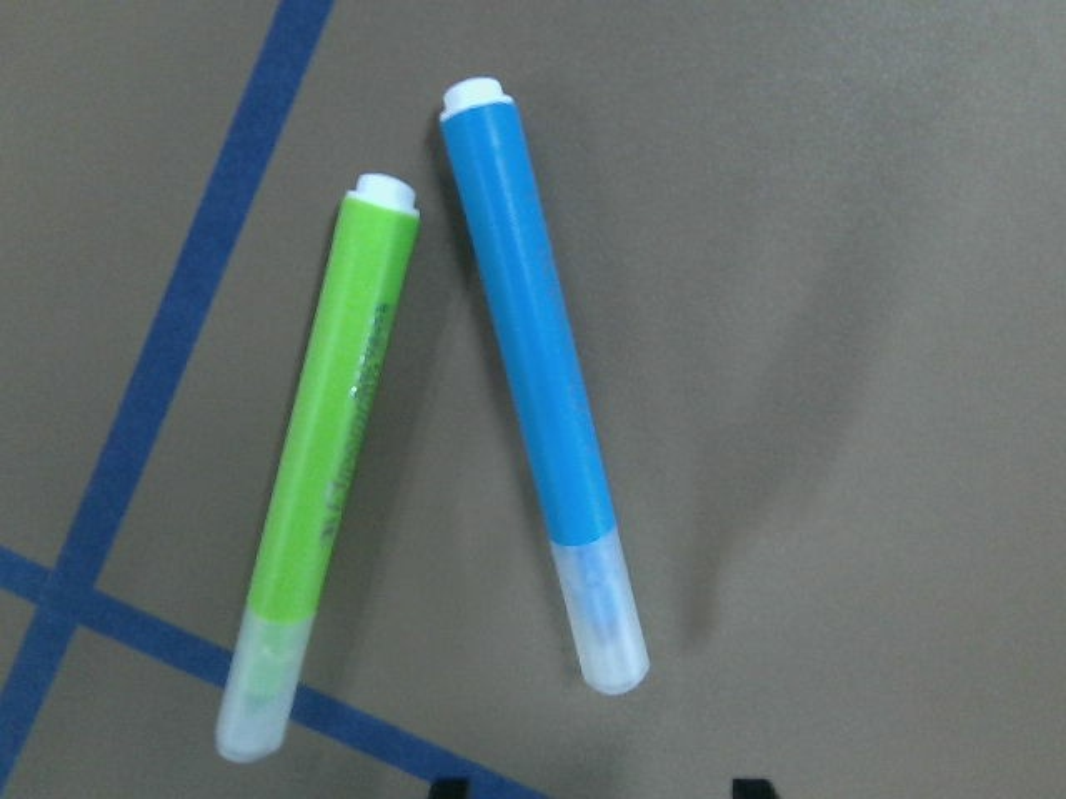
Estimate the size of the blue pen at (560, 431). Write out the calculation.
Real span: about 13.6 cm
Opposite edges: (469, 78), (627, 689)
Span in the image = sqrt((627 - 469)^2 + (689 - 78)^2) = 631 px
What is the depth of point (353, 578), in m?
0.182
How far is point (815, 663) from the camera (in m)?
0.187
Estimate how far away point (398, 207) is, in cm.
15.7
